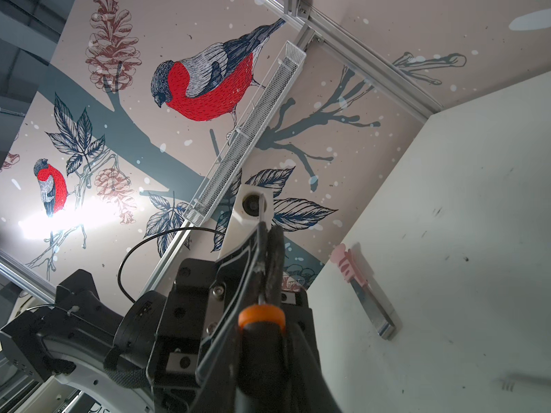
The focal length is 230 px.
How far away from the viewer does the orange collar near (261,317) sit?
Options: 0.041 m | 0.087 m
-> 0.087 m
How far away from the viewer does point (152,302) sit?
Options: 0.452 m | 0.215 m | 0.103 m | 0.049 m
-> 0.215 m
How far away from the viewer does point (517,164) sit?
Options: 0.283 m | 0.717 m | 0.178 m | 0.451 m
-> 0.283 m
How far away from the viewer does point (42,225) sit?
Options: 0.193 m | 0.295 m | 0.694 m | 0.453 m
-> 0.694 m
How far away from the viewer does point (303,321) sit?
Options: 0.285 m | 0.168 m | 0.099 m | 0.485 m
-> 0.168 m
